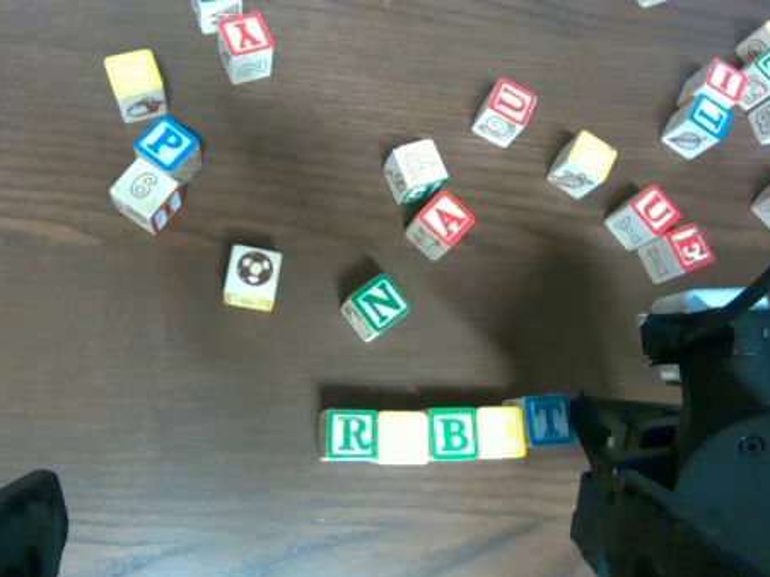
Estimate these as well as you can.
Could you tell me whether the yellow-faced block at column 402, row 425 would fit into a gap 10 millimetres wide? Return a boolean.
false
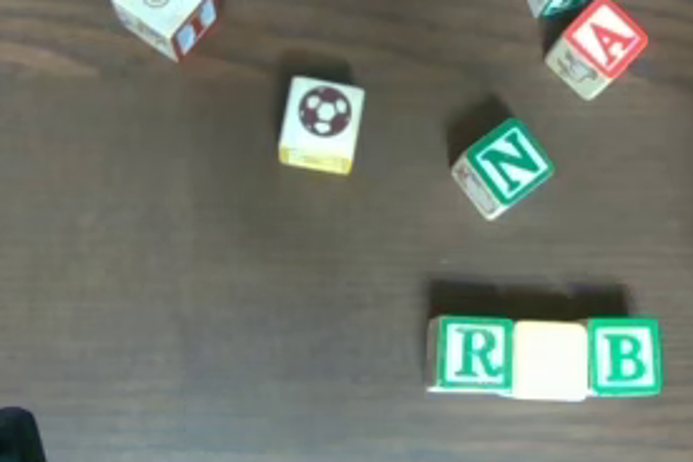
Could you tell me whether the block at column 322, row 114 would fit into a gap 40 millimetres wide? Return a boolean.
true
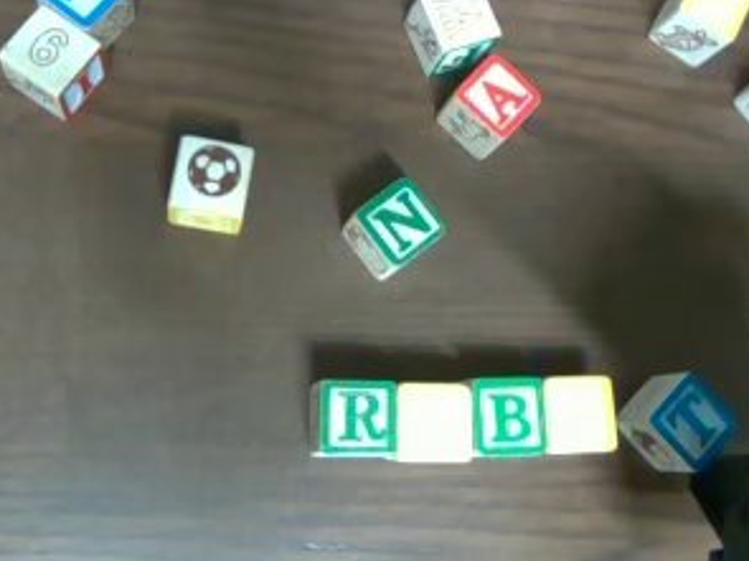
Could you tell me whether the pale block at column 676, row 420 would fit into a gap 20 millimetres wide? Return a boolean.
false
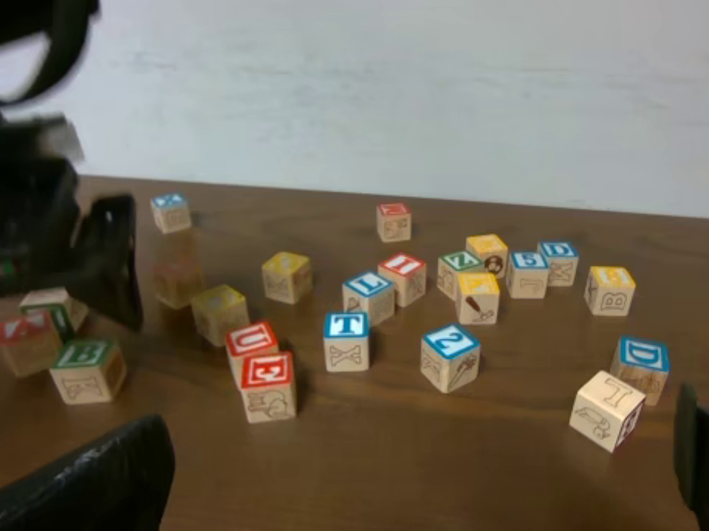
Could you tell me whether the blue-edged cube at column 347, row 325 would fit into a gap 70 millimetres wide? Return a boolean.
true
